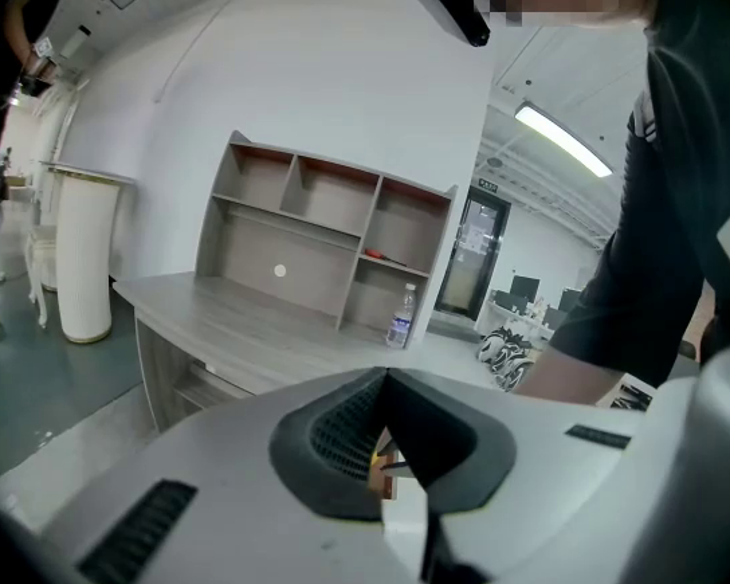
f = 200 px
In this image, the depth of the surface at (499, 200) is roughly 3.023 m.
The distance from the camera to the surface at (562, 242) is 2.902 m.
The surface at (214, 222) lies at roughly 0.691 m from the camera.
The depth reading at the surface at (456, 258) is 3.364 m.
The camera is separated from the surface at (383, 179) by 0.598 m.
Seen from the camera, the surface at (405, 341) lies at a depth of 0.682 m.
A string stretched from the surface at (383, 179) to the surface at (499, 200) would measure 3.666 m.
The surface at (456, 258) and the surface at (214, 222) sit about 3.513 m from each other.
